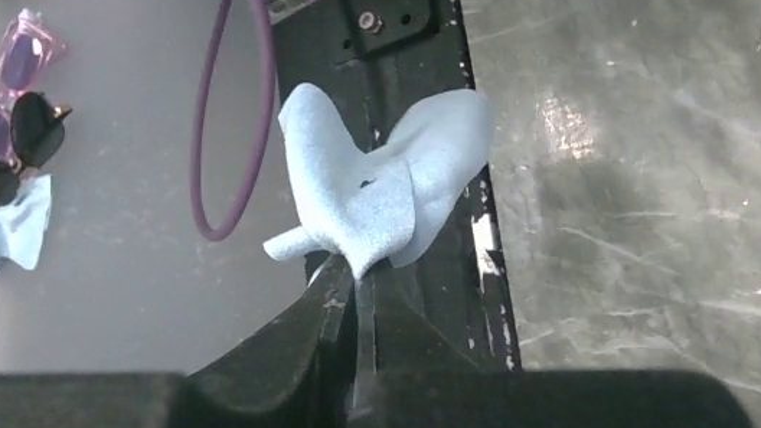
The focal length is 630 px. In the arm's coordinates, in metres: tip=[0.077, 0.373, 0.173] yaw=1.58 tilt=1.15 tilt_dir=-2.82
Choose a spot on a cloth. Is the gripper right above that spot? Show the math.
Cloth: pixel (374, 198)
Going straight down, the gripper lands at: (577, 282)
Error right in the image ≈ 0.006 m (measured in the arm's xy plane; from this camera angle, the point appears left of the landing spot)
Error up in the image ≈ 0.015 m
Image right, in the arm's axes = (cos(yaw), sin(yaw)) = (cos(1.58), sin(1.58)) = (-0.009, 1.000)
Image up, in the arm's axes = (-sin(yaw), cos(yaw)) = (-1.000, -0.009)
Move = error right × image right + error up × image up = 0.006 × (-0.009, 1.000) + 0.015 × (-1.000, -0.009) = (-0.015, 0.006) m
New position = tip + move = (0.077, 0.373) + (-0.015, 0.006) = (0.062, 0.379) m
Distance to move = √((-0.015)² + 0.006²) = 0.016 m
Lined up (within 0.02 m)? 0.016 < 0.02, so yes
